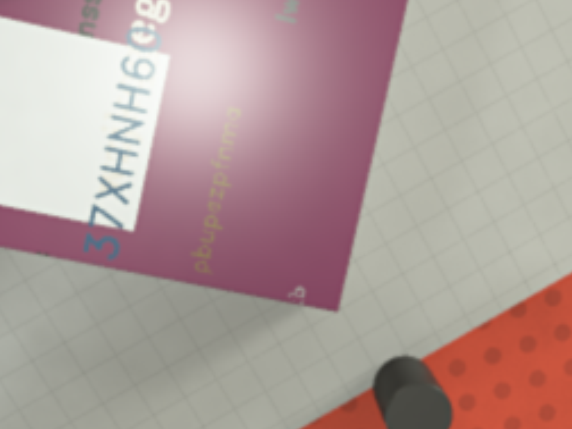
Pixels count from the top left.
<question>How far does the cylinder near (411, 402) lie from the point of view of this shot in cm? Reply in plain English.</question>
<answer>The z-distance from the camera to the cylinder near (411, 402) is 31.2 cm.</answer>
<question>Tell me the distance from the viewpoint to the book near (69, 89). I need it in cm. Reply in plain English.</question>
<answer>Relative to the camera, the book near (69, 89) sits at a depth of 29.6 cm.</answer>
<question>the depth at the point at (130, 402) in cm? Reply in plain English.</question>
<answer>The distance between the lens and the point at (130, 402) is 34.3 cm.</answer>
<question>Are the camera and the point at (155, 366) more than 50 cm apart? Answer yes or no.</question>
<answer>No.</answer>
<question>Along the viewing direction, how far away is the point at (539, 282) in cm? Reply in plain English.</question>
<answer>The range from the camera to the point at (539, 282) is 34.3 cm.</answer>
<question>Tell me the distance from the camera to the point at (380, 105). I need it in cm. Reply in plain English.</question>
<answer>The point at (380, 105) has a depth from the camera of 29.9 cm.</answer>
<question>What is the distance between the camera and the point at (450, 284) in cm? Reply in plain English.</question>
<answer>Looking through the camera, the point at (450, 284) is about 34.2 cm away.</answer>
